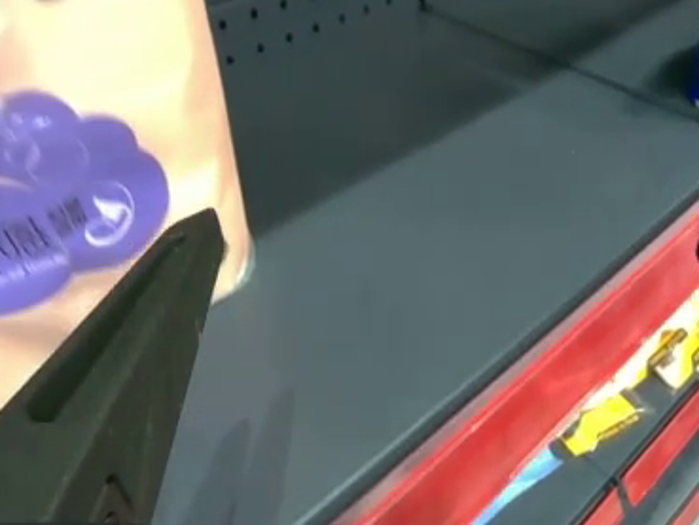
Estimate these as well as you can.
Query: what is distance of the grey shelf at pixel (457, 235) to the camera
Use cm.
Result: approx. 29.1 centimetres
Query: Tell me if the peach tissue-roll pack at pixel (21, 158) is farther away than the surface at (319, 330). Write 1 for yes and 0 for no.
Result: 0
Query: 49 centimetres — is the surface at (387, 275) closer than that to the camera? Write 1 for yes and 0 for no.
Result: 1
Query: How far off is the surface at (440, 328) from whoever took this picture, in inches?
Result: approx. 9.9 inches
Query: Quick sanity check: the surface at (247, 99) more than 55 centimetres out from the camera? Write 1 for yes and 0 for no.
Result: 0
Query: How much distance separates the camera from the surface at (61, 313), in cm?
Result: approx. 22.3 centimetres
